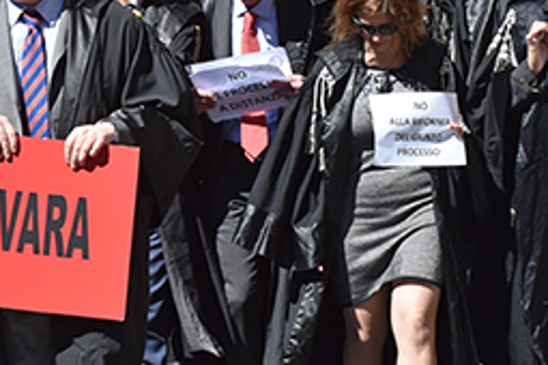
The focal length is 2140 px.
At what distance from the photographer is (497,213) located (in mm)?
7403

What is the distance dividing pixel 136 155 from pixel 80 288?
43 cm

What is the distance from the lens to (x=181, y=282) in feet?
23.0

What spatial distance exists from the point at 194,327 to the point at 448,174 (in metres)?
0.97

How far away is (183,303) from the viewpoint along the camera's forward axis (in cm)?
697

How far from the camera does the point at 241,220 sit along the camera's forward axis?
23.9ft

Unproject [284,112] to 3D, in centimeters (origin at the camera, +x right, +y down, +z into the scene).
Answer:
(4, -24, 721)

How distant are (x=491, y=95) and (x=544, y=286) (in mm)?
669

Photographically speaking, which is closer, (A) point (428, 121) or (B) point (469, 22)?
(A) point (428, 121)

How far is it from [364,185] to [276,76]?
68 cm

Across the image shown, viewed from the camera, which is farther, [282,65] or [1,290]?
[282,65]

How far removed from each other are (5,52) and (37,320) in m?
0.81

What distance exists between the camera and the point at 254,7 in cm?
791

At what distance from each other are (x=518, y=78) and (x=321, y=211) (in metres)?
0.80

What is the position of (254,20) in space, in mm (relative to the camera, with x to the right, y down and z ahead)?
(-72, -599, 7897)

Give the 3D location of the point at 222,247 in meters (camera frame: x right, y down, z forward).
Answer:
(-0.18, 0.23, 7.61)

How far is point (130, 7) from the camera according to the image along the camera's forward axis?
7.14 meters

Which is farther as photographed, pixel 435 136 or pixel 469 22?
pixel 469 22

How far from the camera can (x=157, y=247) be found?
24.9 feet

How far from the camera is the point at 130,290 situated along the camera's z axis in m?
6.46

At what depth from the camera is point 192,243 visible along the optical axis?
282 inches
